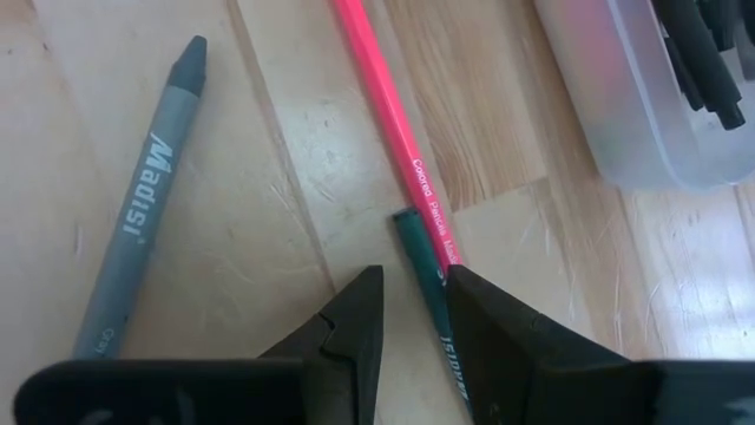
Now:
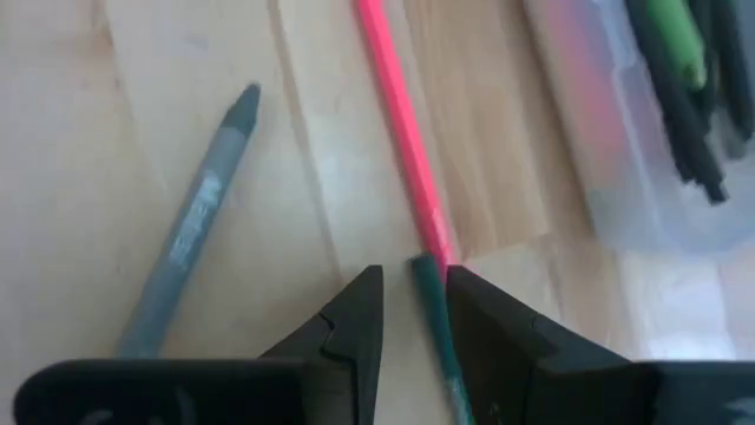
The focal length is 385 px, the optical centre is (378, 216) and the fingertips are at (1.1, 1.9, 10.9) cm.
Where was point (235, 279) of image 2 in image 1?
[200, 249]
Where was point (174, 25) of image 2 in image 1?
out of view
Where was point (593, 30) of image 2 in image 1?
out of view
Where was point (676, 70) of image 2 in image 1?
out of view
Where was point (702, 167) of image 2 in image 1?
[715, 91]
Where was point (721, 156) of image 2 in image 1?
[738, 77]
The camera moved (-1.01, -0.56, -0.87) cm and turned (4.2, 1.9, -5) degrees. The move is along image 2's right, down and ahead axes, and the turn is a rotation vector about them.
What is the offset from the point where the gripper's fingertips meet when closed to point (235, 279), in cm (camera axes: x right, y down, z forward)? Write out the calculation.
In image 1: (200, 249)
Lens distortion: small
With the camera's turn undone = (200, 249) rotated by (-4.2, -1.9, 5) degrees = (179, 262)
Shift in x = 179 - 235 = -56 px
Pixels from centre = 179 - 378 = -199 px
Depth = (focal length * move right - pixels from centre * move ahead) / shift = (385 * (-1.01) - (-199) * (-0.87)) / (-56) = (-388.85 - 173.13) / (-56) = -561.98 / (-56) = 10.0 cm
Right of the camera = (x - centre x) * depth / focal length = (235 - 378) * 10.0 / 385 = -3.7 cm
Down from the camera = (y - centre y) * depth / focal length = (279 - 216) * 10.0 / 385 = 1.6 cm
From the fingertips = (right, down, depth) - fingertips = (-3.7, 1.6, 10.0) - (1.1, 1.9, 10.9) = (-4.8, -0.3, -0.9) cm
Between the fingers? maybe
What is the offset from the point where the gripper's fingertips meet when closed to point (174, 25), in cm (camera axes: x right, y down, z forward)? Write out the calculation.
In image 1: out of view, so can't triangulate
Depth ≈ 10.0 cm
Right of the camera = (x - centre x) * depth / focal length = (174 - 378) * 10.0 / 385 = -5.3 cm
Down from the camera = (y - centre y) * depth / focal length = (25 - 216) * 10.0 / 385 = -5.0 cm
From the fingertips = (right, down, depth) - fingertips = (-5.3, -5.0, 10.0) - (1.1, 1.9, 10.9) = (-6.4, -6.9, -0.9) cm
Between the fingers? no
